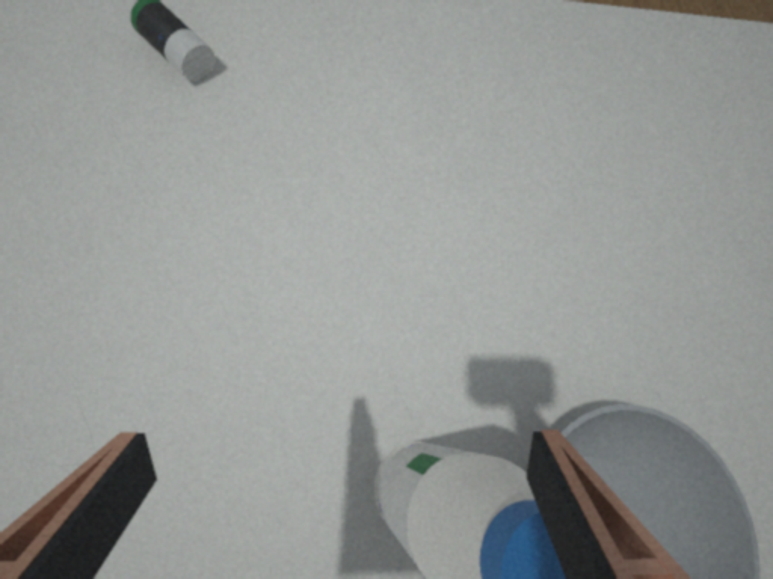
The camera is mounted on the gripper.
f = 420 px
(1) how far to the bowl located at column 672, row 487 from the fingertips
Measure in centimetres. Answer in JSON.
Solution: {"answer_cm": 24.3}
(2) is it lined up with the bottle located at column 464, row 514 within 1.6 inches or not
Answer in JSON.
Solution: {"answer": false}
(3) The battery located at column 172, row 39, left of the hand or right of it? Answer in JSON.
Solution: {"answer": "left"}
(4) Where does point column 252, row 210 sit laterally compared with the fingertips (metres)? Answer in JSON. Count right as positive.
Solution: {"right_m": -0.075}
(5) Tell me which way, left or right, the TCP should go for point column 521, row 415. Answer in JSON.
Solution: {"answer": "right"}
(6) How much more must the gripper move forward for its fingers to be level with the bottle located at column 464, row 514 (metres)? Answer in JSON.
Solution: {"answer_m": 0.019}
